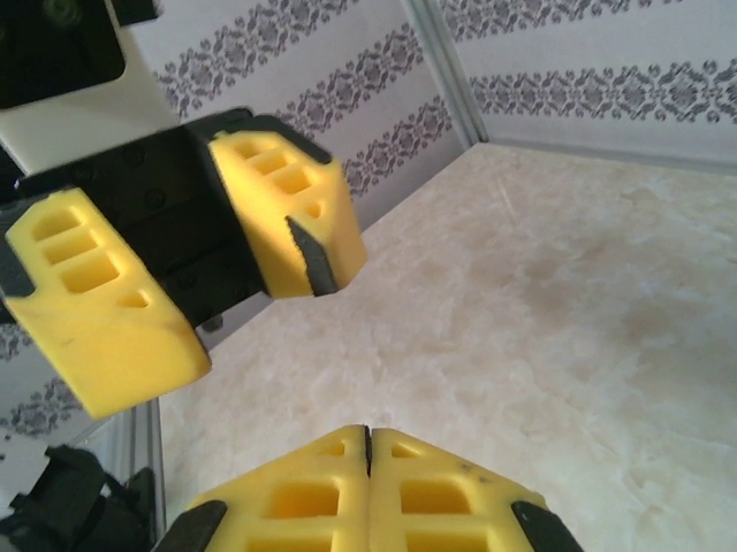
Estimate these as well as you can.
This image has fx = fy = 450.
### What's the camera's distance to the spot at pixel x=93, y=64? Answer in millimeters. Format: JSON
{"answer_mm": 133}

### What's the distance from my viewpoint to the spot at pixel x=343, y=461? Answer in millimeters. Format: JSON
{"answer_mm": 75}

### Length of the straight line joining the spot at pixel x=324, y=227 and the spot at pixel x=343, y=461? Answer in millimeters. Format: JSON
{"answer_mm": 57}

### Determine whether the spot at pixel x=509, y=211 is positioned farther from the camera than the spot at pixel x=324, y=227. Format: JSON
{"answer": true}

